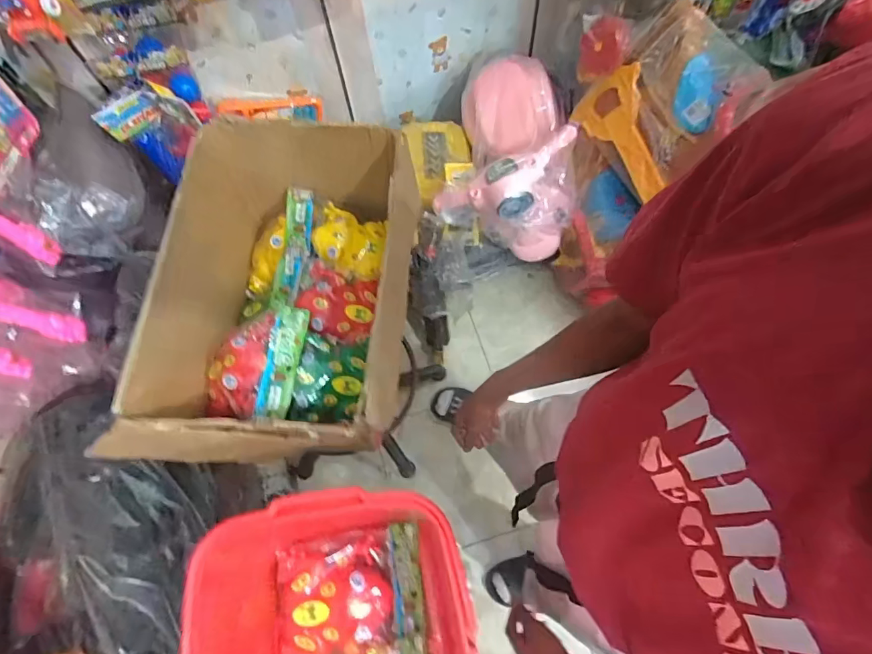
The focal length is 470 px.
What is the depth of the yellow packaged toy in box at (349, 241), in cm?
85.7
